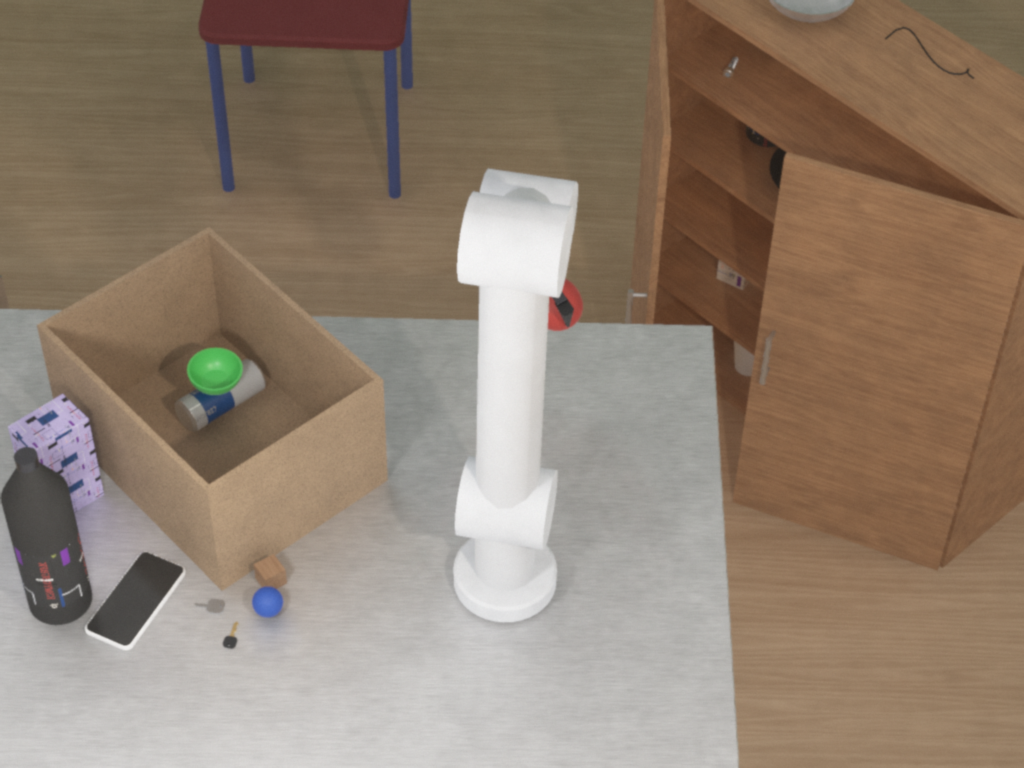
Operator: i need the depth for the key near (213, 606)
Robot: Its depth is about 2.9 meters.
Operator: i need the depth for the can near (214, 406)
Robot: Its depth is about 3.1 meters.
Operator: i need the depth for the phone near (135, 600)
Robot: Its depth is about 2.9 meters.
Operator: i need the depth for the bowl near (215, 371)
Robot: Its depth is about 3.1 meters.
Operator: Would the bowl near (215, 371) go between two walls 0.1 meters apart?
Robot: yes
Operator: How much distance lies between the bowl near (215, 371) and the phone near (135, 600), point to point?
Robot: Looks like 0.4 meters.
